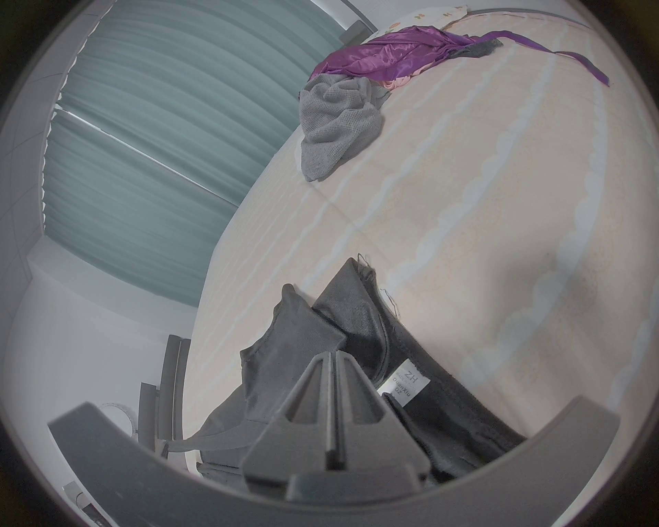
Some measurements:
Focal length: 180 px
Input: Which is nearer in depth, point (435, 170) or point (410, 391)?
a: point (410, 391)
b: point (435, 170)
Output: a
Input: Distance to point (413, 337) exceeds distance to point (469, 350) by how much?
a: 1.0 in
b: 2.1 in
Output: a
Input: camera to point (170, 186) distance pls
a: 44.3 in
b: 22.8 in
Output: a
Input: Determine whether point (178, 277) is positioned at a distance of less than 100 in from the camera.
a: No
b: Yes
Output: b
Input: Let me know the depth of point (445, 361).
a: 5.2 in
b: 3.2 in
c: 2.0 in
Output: b
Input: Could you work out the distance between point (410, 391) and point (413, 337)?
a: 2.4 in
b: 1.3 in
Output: b
